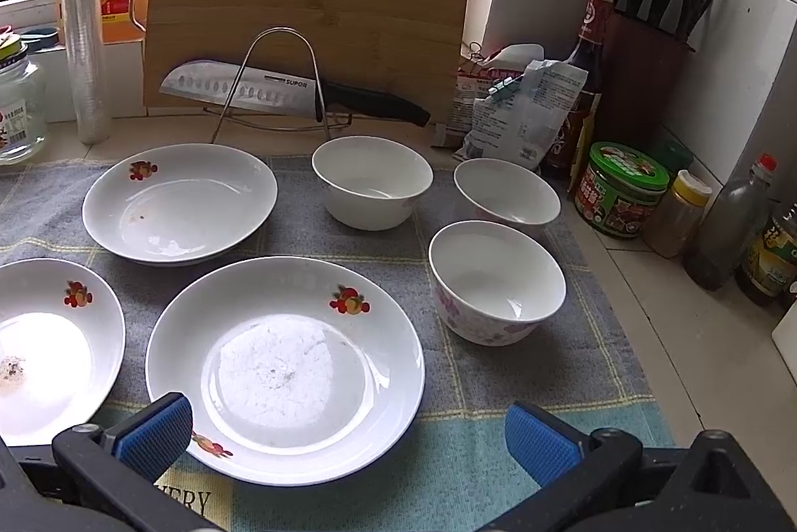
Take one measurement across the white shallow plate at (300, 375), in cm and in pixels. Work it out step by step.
Actual size ≈ 18.1 cm
Edges: (146, 371), (424, 371)
Size in the image = 424 - 146 = 278 px
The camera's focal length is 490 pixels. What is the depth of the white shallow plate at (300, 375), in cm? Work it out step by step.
Distance from the camera = focal length * actual size / size in the image = 490 * 18.1 / 278 = 31.9 cm
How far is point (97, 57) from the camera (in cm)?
47.4
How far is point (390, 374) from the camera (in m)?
0.331
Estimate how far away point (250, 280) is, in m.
0.365
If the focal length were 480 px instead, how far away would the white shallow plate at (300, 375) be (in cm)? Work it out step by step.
Distance from the camera = focal length * actual size / size in the image = 480 * 18.1 / 278 = 31.3 cm
